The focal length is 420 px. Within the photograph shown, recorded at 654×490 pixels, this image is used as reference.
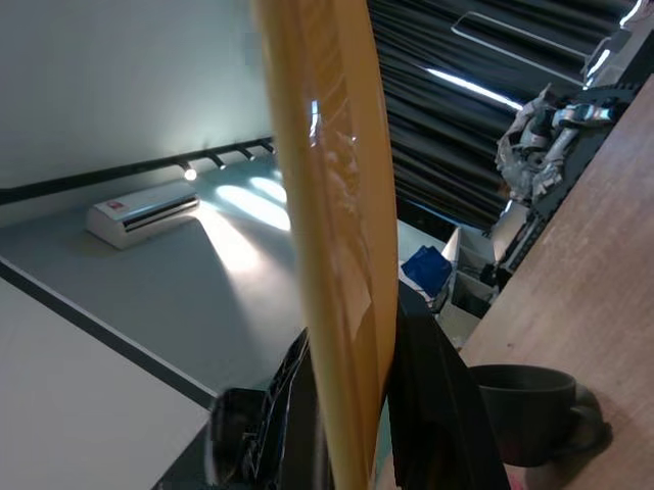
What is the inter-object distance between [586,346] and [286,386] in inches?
13.47

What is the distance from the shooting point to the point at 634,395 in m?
0.255

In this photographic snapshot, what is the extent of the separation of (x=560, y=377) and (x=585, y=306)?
74mm

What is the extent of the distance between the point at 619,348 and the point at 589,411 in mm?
50

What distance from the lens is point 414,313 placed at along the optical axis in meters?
0.080

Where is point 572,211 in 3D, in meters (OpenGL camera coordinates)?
(0.311, 0.036, -0.525)

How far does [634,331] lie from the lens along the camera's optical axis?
0.284 meters

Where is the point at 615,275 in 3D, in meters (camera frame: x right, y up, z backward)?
(0.241, -0.029, -0.345)

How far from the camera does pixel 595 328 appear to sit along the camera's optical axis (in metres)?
0.334

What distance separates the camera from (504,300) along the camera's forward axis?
614 mm

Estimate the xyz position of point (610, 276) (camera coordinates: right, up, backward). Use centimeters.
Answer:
(24.1, -3.1, -35.1)

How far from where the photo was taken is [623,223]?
0.377 metres

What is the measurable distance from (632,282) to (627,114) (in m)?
0.304

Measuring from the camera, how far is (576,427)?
0.288 meters

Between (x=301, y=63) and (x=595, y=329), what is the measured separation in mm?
360

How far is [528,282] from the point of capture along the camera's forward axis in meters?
0.550

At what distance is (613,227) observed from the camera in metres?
0.394
